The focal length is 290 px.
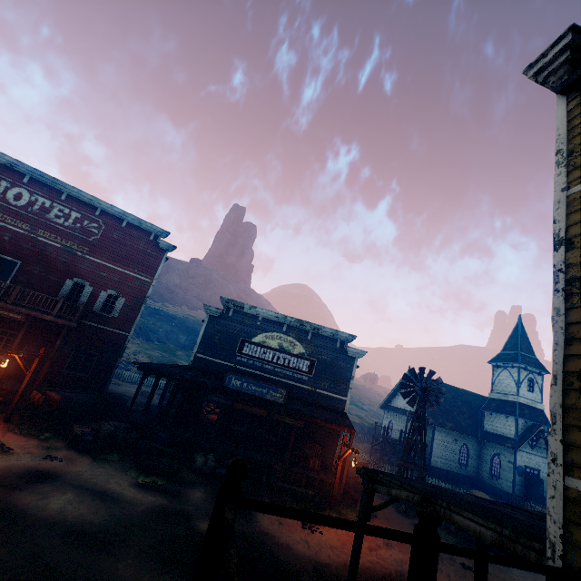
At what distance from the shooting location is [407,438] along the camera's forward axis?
60.2 feet

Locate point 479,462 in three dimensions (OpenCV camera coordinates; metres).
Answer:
(20.55, 18.68, 31.55)

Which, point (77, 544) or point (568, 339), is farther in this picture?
point (77, 544)

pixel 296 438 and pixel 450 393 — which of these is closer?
pixel 296 438

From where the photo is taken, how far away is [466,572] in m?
11.7

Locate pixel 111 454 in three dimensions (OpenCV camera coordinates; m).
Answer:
(-7.81, 7.13, 12.65)

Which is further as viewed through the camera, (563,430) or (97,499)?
(97,499)

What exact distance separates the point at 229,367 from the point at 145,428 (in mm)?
5296

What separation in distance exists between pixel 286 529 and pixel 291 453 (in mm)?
5185

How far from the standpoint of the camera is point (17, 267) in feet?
56.6

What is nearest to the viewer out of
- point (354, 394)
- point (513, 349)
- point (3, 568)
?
point (3, 568)

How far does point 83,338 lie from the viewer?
1869 centimetres

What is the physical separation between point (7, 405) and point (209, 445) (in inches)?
404

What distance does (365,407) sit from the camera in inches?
2468

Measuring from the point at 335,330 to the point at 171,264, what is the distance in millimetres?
70394

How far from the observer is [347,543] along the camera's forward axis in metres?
11.2

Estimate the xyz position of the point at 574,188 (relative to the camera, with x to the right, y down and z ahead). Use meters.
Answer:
(4.28, -1.54, 4.39)

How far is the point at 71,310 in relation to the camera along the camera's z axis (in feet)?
60.7

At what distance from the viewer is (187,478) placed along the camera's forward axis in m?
12.7

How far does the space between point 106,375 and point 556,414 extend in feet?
73.1

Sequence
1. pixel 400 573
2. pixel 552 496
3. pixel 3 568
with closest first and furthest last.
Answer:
pixel 552 496 → pixel 3 568 → pixel 400 573

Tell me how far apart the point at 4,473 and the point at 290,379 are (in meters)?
12.6

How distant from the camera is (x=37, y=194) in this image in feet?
59.7
